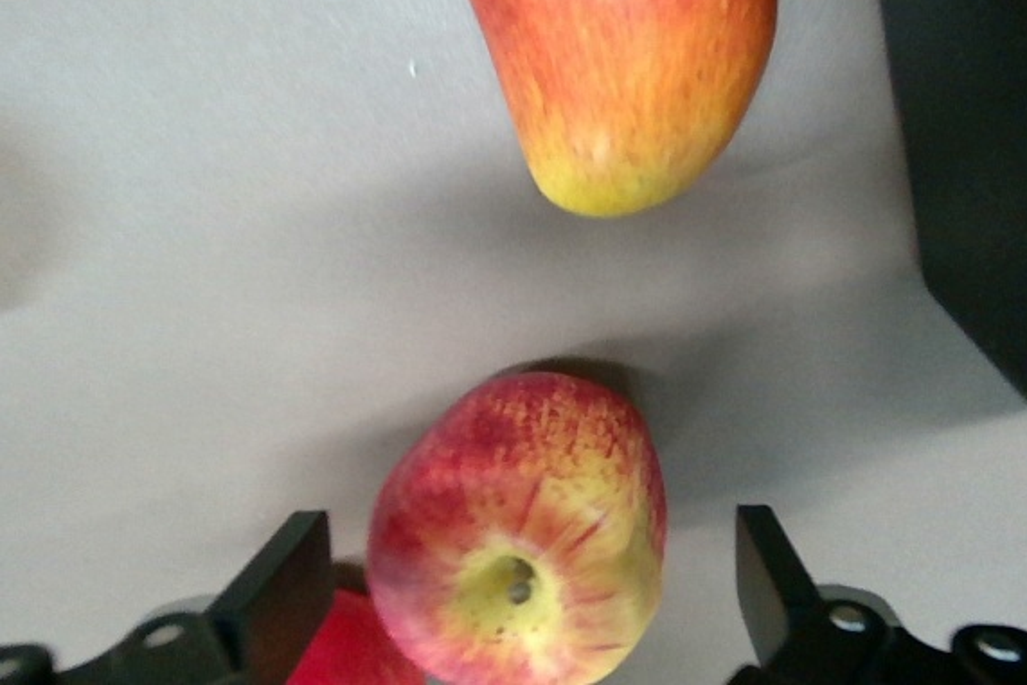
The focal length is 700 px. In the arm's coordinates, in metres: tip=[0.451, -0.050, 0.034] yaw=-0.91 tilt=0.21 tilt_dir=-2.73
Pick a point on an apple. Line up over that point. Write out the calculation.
Apple: pixel (522, 542)
Where the gripper would land: (537, 524)
Offset right in the picture ≈ -0.001 m
Offset up in the picture ≈ 0.008 m (measured in the arm's xy plane; from this camera angle, the point appears below the landing spot)
Picture right, in the arm's axes = (cos(yaw), sin(yaw)) = (cos(-0.91), sin(-0.91)) = (0.614, -0.790)
Picture up, in the arm's axes = (-sin(yaw), cos(yaw)) = (0.790, 0.614)
Move = offset right · picture right + offset up · picture up = -0.001 · (0.614, -0.790) + 0.008 · (0.790, 0.614) = (0.006, 0.006) m
New position = tip + move = (0.451, -0.050) + (0.006, 0.006) = (0.457, -0.044) m
Length of the move = √(0.006² + 0.006²) = 0.008 m
Lined up already (within 0.02 m)? 0.008 < 0.02, so yes
